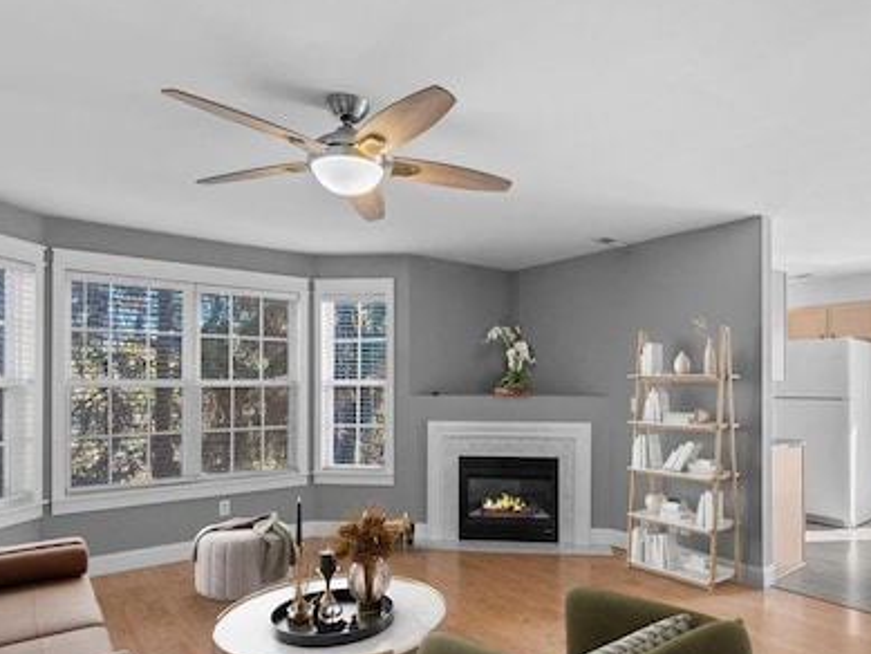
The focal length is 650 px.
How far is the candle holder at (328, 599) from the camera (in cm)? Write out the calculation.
Edge pixels: (321, 550), (330, 631)
Physical span ≈ 35.5 cm
Span in the image = sqrt((330 - 321)^2 + (631 - 550)^2) = 81 px
Distance from the camera = focal length * physical span / span in the image = 650 * 35.5 / 81 = 284.9 cm
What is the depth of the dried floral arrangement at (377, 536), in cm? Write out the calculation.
Edge pixels: (332, 544), (413, 526)
Physical span ≈ 36.2 cm
Span in the image = sqrt((413 - 332)^2 + (544 - 526)^2) = 83 px
Distance from the camera = focal length * physical span / span in the image = 650 * 36.2 / 83 = 283.5 cm
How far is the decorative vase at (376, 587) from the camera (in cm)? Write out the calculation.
Edge pixels: (376, 560), (376, 610)
Physical span ≈ 22.3 cm
Span in the image = 610 - 560 = 50 px
Distance from the camera = focal length * physical span / span in the image = 650 * 22.3 / 50 = 289.9 cm
